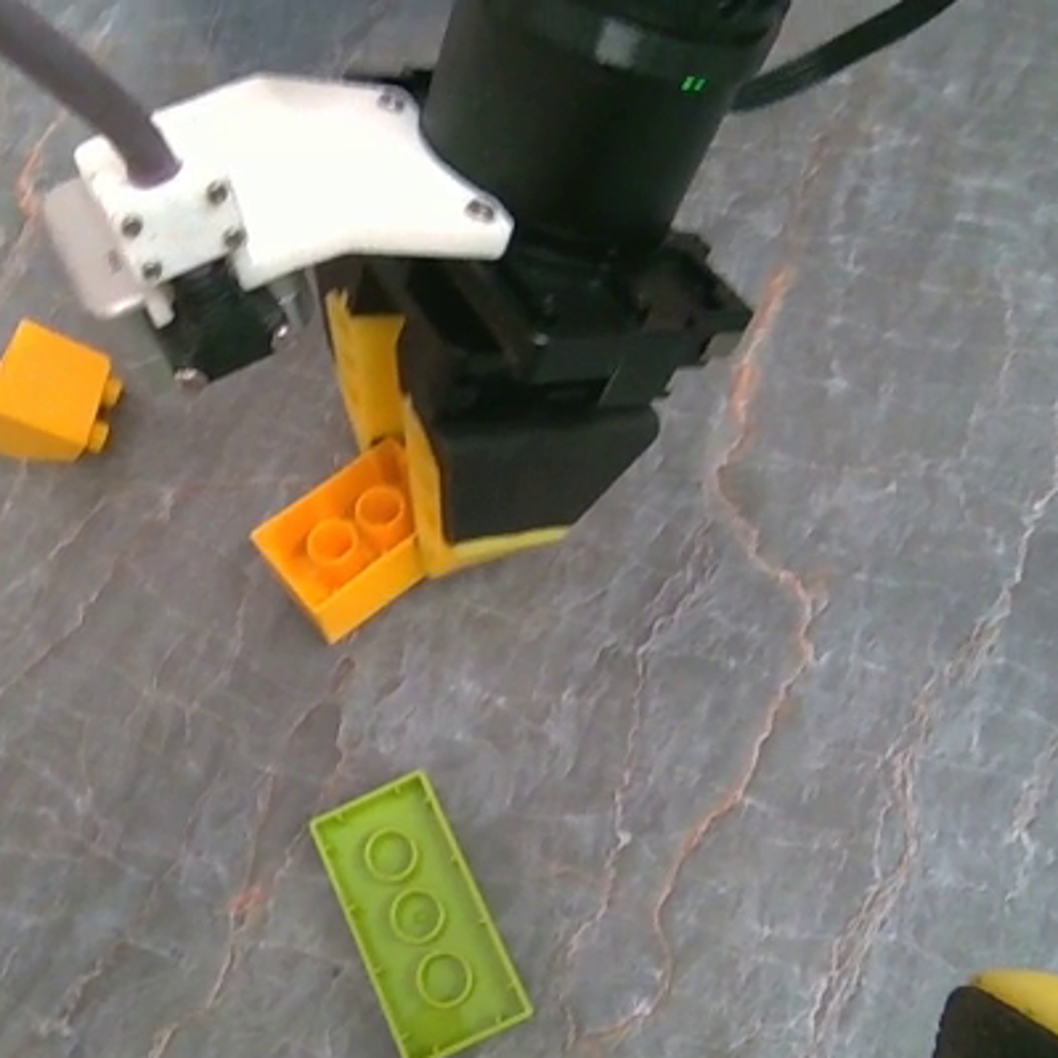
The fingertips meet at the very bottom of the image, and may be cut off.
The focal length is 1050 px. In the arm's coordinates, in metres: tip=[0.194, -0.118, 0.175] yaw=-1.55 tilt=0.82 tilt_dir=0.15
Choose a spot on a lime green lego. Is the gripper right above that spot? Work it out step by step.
Lime green lego: pixel (425, 937)
Where the gripper would land: (535, 1021)
Gap right in the image ≈ -0.025 m
Gap up in the image ≈ 0.019 m
Image right, in the arm's axes = (cos(yaw), sin(yaw)) = (cos(-1.55), sin(-1.55)) = (0.021, -1.000)
Image up, in the arm's axes = (-sin(yaw), cos(yaw)) = (1.000, 0.021)
Move = gap right × image right + gap up × image up = -0.025 × (0.021, -1.000) + 0.019 × (1.000, 0.021) = (0.018, 0.025) m
New position = tip + move = (0.194, -0.118) + (0.018, 0.025) = (0.212, -0.093) m
Distance to move = √(0.018² + 0.025²) = 0.031 m
Lined up (within 0.02 m)? 0.031 ≥ 0.02, so no
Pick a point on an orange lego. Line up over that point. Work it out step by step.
Orange lego: pixel (343, 547)
Where the gripper would land: (535, 1021)
Gap right in the image ≈ -0.045 m
Gap up in the image ≈ 0.118 m
Image right, in the arm's axes = (cos(yaw), sin(yaw)) = (cos(-1.55), sin(-1.55)) = (0.021, -1.000)
Image up, in the arm's axes = (-sin(yaw), cos(yaw)) = (1.000, 0.021)
Move = gap right × image right + gap up × image up = -0.045 × (0.021, -1.000) + 0.118 × (1.000, 0.021) = (0.117, 0.047) m
New position = tip + move = (0.194, -0.118) + (0.117, 0.047) = (0.311, -0.071) m
Distance to move = √(0.117² + 0.047²) = 0.126 m
Lined up before moving (within 0.02 m)? 0.126 ≥ 0.02, so no
